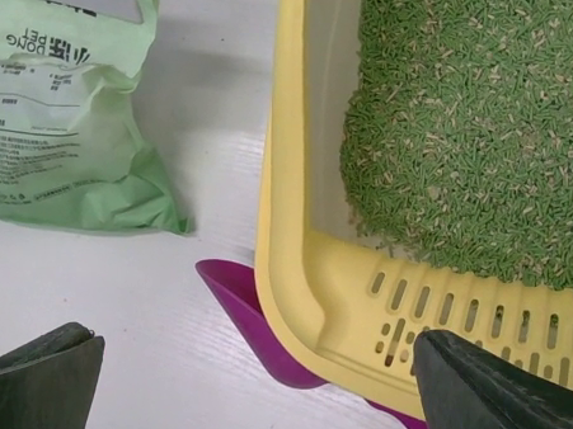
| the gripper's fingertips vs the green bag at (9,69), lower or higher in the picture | lower |
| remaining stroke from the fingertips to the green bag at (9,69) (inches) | 10.4 |
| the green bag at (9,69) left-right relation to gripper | left |
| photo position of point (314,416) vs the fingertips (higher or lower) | lower |
